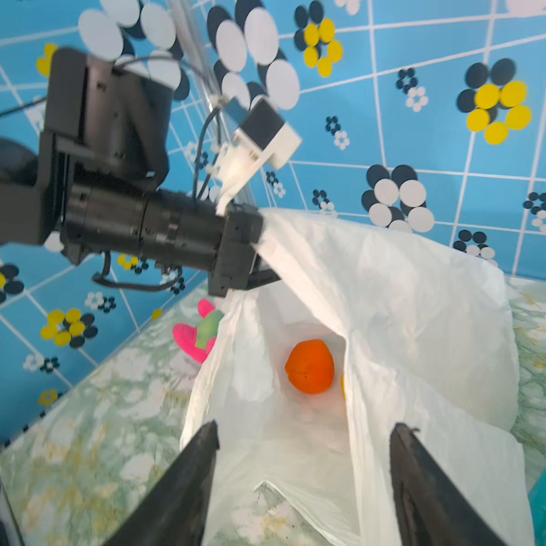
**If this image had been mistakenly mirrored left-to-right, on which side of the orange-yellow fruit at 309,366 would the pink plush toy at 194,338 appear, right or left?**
right

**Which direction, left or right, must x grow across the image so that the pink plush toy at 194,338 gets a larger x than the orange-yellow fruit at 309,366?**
left

